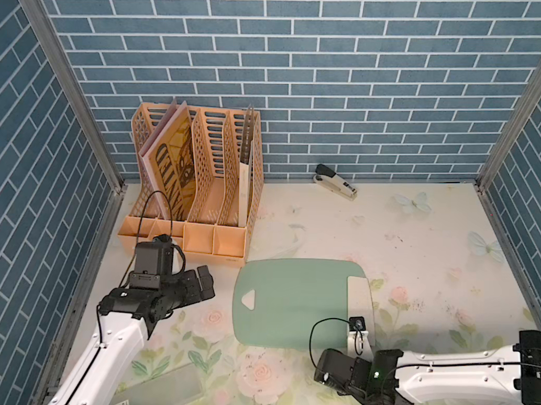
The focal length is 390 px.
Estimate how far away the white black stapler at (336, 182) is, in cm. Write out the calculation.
Real size ≈ 14.8 cm
Opposite edges: (315, 171), (357, 192)
Apparent size = √((357 - 315)² + (192 - 171)²) = 47 px
Distance = focal length · real size / apparent size = 390 · 14.8 / 47 = 122.8 cm
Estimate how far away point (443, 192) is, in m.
1.224
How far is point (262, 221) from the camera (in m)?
1.137
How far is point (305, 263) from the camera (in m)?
1.054
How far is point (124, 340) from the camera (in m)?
0.517
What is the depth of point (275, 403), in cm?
81.6
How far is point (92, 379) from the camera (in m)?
0.465
